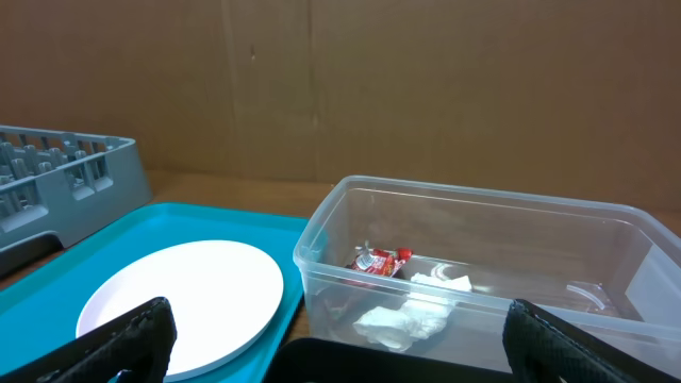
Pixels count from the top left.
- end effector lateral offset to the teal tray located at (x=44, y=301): 30.8 cm to the left
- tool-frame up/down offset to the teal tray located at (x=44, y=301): 18.3 cm down
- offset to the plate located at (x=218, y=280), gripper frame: 13.2 cm to the left, 17.6 cm down, 23.0 cm forward
